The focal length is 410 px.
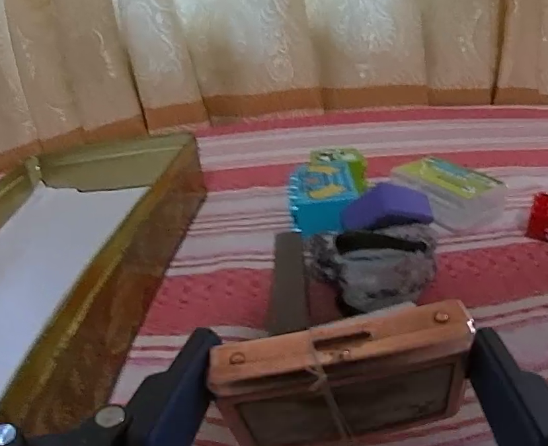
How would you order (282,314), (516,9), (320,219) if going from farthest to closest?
(516,9) > (320,219) > (282,314)

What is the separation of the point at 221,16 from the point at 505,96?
1.427ft

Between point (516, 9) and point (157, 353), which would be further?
point (516, 9)

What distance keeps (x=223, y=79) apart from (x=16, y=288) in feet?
1.284

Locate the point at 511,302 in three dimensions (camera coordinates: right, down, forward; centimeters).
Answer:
(12.4, 4.3, 18.3)

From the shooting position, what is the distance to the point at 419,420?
10.7 centimetres

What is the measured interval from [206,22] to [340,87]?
208 millimetres

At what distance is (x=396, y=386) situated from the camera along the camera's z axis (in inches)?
3.87

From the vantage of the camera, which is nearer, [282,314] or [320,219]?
[282,314]

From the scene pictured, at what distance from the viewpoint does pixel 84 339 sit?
0.156 meters

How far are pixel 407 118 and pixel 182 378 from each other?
47.5 centimetres

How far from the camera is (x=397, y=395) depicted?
0.328 feet

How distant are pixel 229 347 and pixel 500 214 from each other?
0.236m

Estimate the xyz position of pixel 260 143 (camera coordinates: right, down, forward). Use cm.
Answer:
(-1.7, -9.1, 45.9)

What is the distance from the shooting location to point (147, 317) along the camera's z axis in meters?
0.216

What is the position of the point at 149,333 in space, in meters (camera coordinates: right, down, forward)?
(-0.068, 0.058, 0.204)

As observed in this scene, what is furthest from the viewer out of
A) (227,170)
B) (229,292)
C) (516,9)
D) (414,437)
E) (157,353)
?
(516,9)

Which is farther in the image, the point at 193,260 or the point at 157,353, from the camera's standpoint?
the point at 193,260

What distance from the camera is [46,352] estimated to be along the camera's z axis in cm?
13.1

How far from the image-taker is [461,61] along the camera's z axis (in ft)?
1.656

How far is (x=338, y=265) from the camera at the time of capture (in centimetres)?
19.1

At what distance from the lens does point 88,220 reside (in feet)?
1.046

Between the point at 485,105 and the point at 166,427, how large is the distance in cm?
60.5
